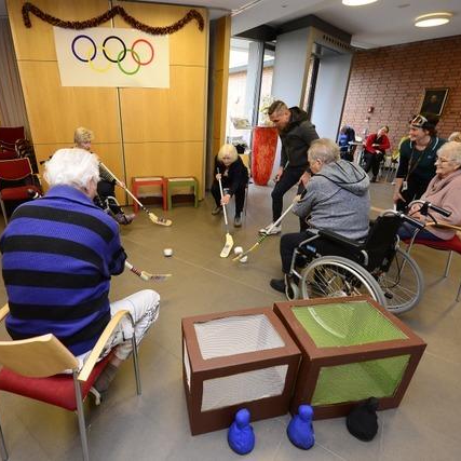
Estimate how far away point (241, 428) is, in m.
1.35
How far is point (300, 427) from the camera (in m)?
1.36
